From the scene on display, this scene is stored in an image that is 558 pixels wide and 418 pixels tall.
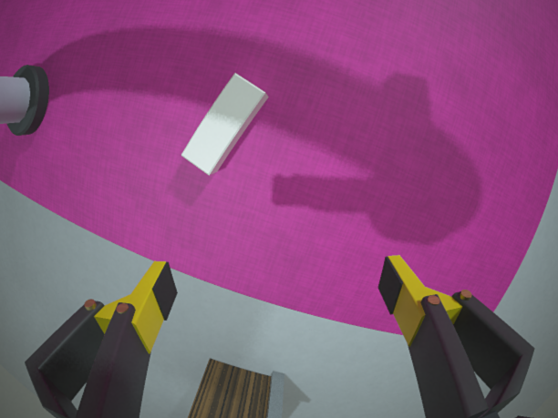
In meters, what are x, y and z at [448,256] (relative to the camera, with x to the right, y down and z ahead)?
(0.175, 0.049, 0.237)

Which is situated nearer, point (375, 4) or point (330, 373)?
point (375, 4)

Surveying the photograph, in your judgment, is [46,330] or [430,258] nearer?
[430,258]

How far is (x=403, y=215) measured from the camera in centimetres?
23.0

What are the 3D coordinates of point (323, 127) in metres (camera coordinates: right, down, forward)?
(0.037, -0.067, 0.215)

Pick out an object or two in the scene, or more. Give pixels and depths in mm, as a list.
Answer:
- block (224, 124): 195 mm

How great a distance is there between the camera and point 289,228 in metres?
0.24

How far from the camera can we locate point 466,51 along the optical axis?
0.18 m

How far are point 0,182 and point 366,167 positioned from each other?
247.7 cm

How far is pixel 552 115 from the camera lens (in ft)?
0.60

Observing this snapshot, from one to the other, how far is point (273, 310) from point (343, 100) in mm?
1294

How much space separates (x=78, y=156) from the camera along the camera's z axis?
0.767ft

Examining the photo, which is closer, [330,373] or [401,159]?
[401,159]

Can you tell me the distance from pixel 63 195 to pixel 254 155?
0.24 metres

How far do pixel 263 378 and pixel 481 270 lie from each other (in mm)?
1592

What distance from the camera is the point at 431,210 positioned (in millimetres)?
227

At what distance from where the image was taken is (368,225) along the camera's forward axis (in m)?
0.23

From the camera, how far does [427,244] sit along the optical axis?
0.24 metres
